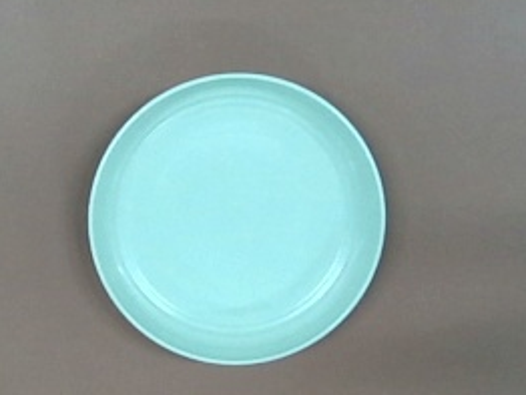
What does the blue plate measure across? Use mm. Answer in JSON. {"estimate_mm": 197}
